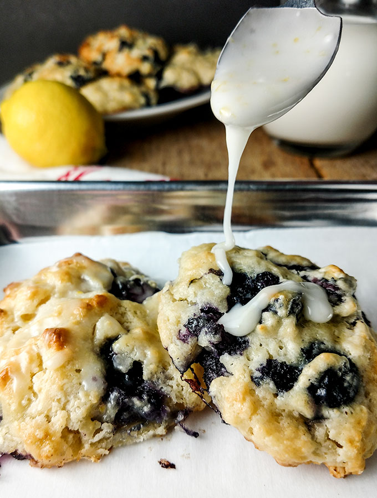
Question: What distance separates the blueberry scone at [57, 72] from the camera? No need to be exact. Spell it out.
Answer: sixty-two centimetres

